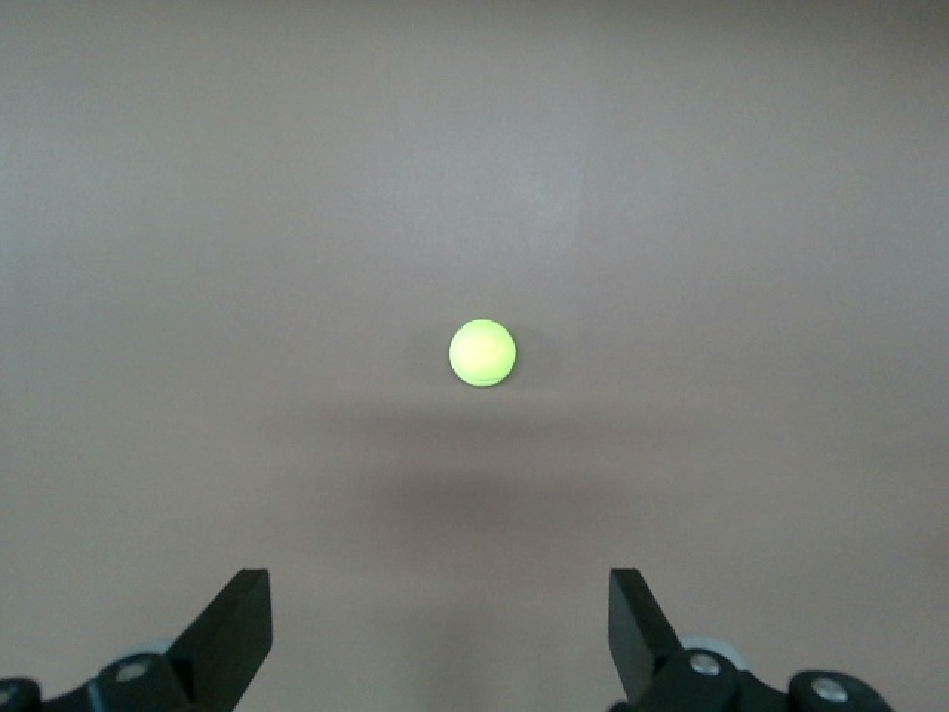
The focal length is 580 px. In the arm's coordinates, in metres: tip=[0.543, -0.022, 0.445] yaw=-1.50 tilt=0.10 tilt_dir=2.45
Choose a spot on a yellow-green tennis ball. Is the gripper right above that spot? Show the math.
Yellow-green tennis ball: pixel (482, 352)
Spot straight below the gripper: (498, 359)
Gap right in the image ≈ -0.015 m
Gap up in the image ≈ 0.007 m
Image right, in the arm's axes = (cos(yaw), sin(yaw)) = (cos(-1.50), sin(-1.50)) = (0.071, -0.997)
Image up, in the arm's axes = (-sin(yaw), cos(yaw)) = (0.997, 0.071)
Move = gap right * image right + gap up * image up = -0.015 * (0.071, -0.997) + 0.007 * (0.997, 0.071) = (0.006, 0.015) m
Goal = tip + move = (0.543, -0.022) + (0.006, 0.015) = (0.549, -0.007) m
Distance to move = sqrt(0.006^2 + 0.015^2) = 0.016 m
Lined up (within 0.02 m)? 0.016 < 0.02, so yes
